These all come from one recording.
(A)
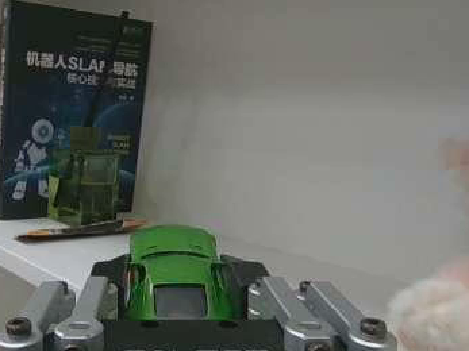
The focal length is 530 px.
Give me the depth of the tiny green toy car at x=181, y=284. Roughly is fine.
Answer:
The distance between the camera and the tiny green toy car at x=181, y=284 comes out to 0.21 m.
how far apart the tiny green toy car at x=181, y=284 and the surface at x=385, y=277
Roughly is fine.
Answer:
A straight line from the tiny green toy car at x=181, y=284 to the surface at x=385, y=277 would be 0.33 m long.
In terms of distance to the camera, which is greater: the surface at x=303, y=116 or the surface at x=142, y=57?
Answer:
Comparing the surface at x=142, y=57 and the surface at x=303, y=116, the more distant object is the surface at x=142, y=57.
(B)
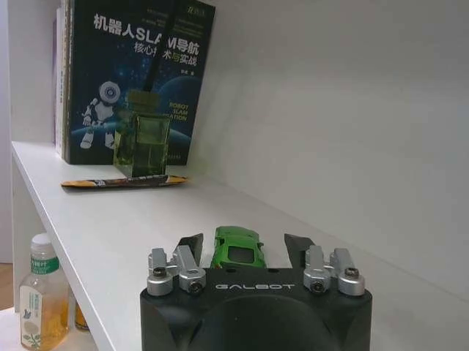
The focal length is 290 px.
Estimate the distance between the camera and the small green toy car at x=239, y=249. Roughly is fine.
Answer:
Seen from the camera, the small green toy car at x=239, y=249 lies at a depth of 0.20 m.
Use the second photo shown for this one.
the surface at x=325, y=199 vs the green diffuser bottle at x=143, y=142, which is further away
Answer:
In terms of distance to the camera, between the surface at x=325, y=199 and the green diffuser bottle at x=143, y=142 the larger belongs to the green diffuser bottle at x=143, y=142.
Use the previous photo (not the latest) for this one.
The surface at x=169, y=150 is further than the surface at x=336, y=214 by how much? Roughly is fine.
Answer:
Relative to the camera, the surface at x=169, y=150 is deeper than the surface at x=336, y=214 by 0.15 m.
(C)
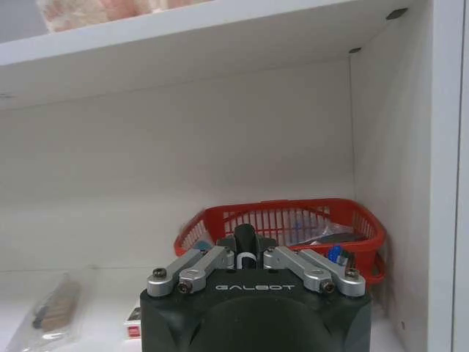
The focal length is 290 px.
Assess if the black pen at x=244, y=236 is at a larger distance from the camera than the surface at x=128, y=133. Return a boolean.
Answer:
False
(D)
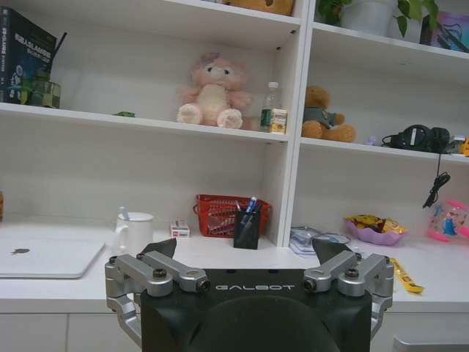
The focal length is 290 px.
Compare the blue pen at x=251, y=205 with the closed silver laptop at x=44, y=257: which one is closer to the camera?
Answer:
Between the blue pen at x=251, y=205 and the closed silver laptop at x=44, y=257, the one that comes first in depth is the closed silver laptop.
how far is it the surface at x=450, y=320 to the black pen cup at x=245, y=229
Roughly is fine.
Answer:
The vector from the surface at x=450, y=320 to the black pen cup at x=245, y=229 has a length of 0.52 m.
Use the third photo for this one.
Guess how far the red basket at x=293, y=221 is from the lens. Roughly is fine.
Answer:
In camera coordinates, the red basket at x=293, y=221 has a depth of 0.47 m.
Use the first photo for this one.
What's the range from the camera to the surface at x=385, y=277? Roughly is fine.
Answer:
The camera sees the surface at x=385, y=277 at a depth of 0.50 m.
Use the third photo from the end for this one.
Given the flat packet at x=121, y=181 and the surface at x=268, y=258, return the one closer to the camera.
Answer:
The nearer to the camera, of the flat packet at x=121, y=181 and the surface at x=268, y=258, is the surface at x=268, y=258.
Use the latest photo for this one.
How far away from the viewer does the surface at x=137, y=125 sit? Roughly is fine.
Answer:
The photo places the surface at x=137, y=125 at a depth of 0.80 m.
